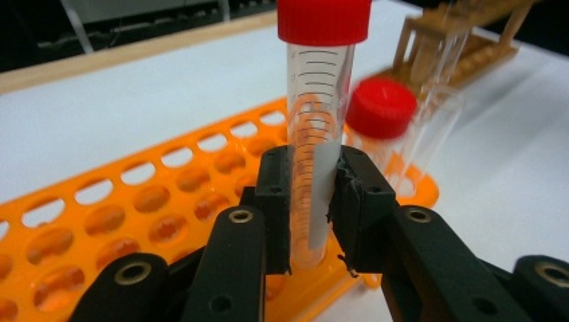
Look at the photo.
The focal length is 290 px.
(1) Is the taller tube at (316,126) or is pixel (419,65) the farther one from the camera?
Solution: pixel (419,65)
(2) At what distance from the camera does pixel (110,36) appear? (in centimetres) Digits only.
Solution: 178.9
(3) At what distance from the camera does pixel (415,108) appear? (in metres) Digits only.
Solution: 0.086
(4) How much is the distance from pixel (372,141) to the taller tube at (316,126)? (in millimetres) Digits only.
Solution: 20
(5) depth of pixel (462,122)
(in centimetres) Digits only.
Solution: 28.3
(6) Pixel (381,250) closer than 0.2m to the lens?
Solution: yes
